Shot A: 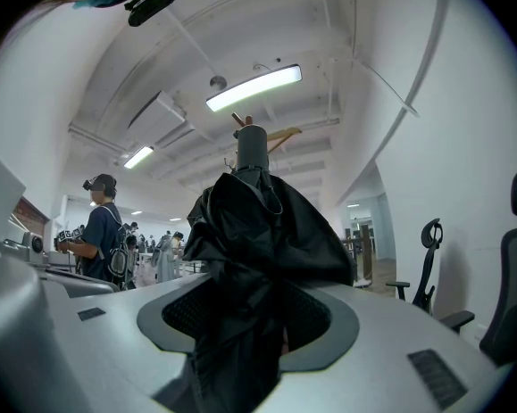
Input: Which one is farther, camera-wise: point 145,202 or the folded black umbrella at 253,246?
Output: Point 145,202.
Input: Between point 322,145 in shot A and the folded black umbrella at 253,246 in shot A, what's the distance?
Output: They're about 4.17 metres apart.
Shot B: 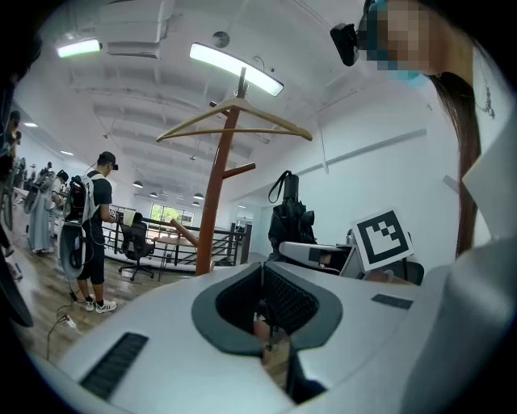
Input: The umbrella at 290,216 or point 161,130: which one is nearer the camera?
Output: That would be the umbrella at 290,216.
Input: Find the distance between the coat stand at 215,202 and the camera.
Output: Somewhere near 0.27 metres.
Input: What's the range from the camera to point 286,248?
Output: That's 0.19 metres.
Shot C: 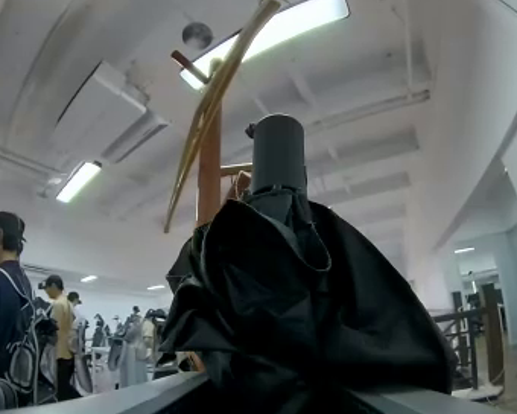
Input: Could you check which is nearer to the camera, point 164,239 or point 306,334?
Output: Going with point 306,334.
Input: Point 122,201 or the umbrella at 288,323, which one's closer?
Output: I'd say the umbrella at 288,323.
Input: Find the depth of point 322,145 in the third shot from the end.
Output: Estimated at 3.42 metres.
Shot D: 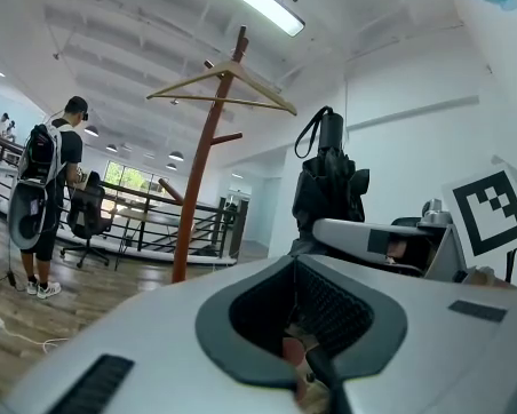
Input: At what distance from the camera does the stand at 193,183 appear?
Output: Somewhere near 0.44 metres.
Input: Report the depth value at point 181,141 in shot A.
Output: The depth is 2.63 metres.
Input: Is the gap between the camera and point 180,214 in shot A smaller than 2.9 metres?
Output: no
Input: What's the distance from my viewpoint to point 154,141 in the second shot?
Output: Looks like 2.88 metres.
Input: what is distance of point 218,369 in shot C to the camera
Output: Around 0.08 metres.
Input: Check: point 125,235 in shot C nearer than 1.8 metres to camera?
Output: no
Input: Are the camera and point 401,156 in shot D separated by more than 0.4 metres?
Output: yes
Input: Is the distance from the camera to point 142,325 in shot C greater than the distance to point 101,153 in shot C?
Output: yes
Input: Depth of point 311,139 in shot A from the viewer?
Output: Estimated at 3.24 metres.
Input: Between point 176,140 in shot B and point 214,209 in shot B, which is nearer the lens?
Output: Closer: point 214,209 in shot B
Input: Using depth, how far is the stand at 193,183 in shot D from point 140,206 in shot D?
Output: Approximately 2.86 metres.
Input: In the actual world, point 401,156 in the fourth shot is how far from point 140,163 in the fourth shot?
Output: Around 5.62 metres, point to point.
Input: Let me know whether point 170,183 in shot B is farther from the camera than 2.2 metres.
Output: yes
